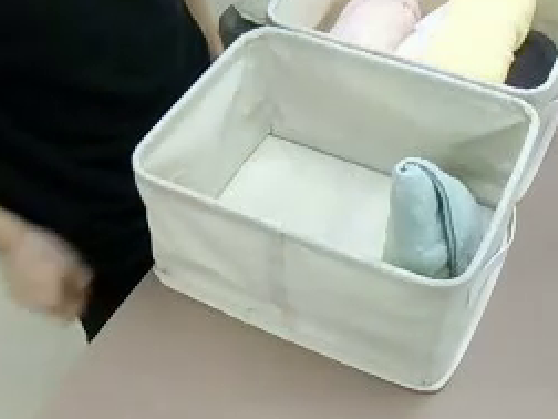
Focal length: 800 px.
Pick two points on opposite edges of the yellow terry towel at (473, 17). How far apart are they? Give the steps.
True size ≈ 8.2 cm
Edge pixels: (448, 4), (521, 42)
Size in the image = √((521 - 448)² + (42 - 4)²) = 82 px
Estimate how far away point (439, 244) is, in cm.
55.5
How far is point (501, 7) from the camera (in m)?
0.765
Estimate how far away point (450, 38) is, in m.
0.727
